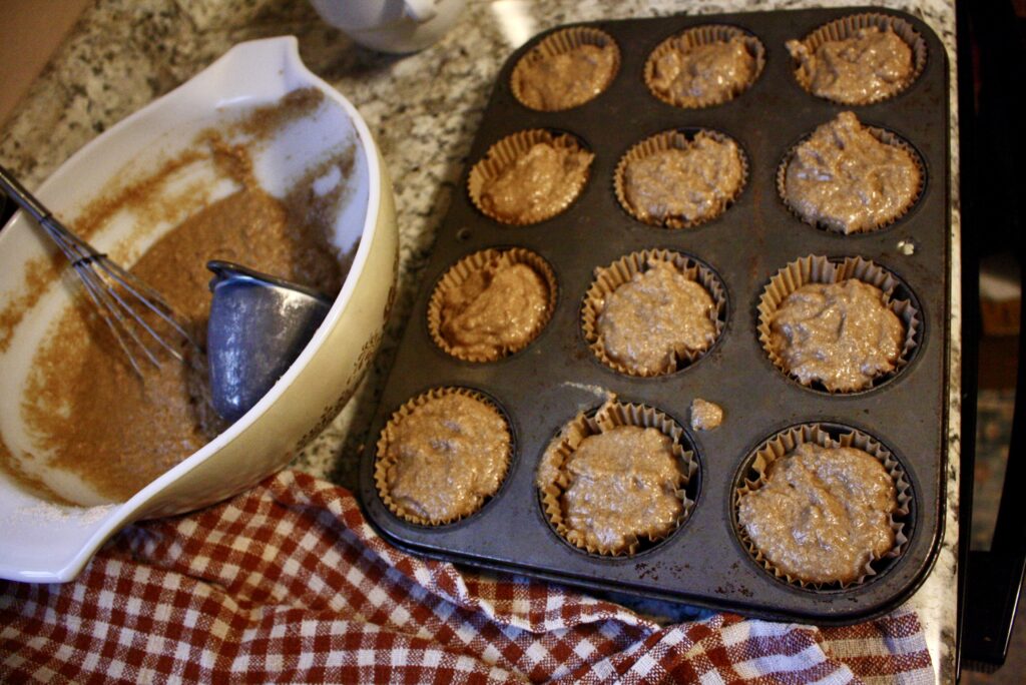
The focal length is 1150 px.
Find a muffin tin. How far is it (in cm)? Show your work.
Position in the image: (734, 352)
Edge pixels: (570, 583), (858, 8)
Size in pixels = √((858 - 570)² + (583 - 8)²) = 643 px
True size ≈ 27.3 cm
Depth = focal length · true size / size in pixels = 1150 · 27.3 / 643 = 48.8 cm
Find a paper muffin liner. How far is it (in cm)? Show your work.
Position in the image: (825, 440)
Edge pixels: (742, 469), (913, 518)
Size in pixels = √((913 - 742)² + (518 - 469)²) = 178 px
True size ≈ 7.0 cm
Depth = focal length · true size / size in pixels = 1150 · 7.0 / 178 = 45.2 cm
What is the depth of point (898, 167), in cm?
50.4
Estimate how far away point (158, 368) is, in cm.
53.4
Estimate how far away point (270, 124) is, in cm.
57.1
